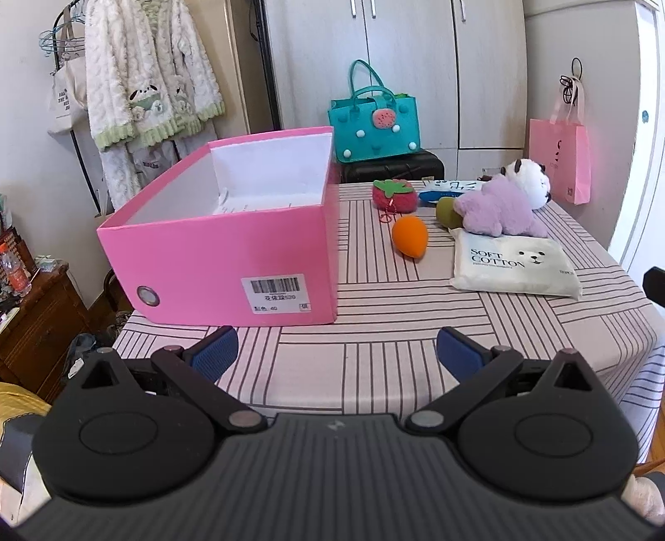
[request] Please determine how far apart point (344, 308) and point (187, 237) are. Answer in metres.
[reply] 0.141 m
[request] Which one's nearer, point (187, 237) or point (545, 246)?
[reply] point (187, 237)
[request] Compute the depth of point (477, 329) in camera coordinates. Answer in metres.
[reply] 0.226 m
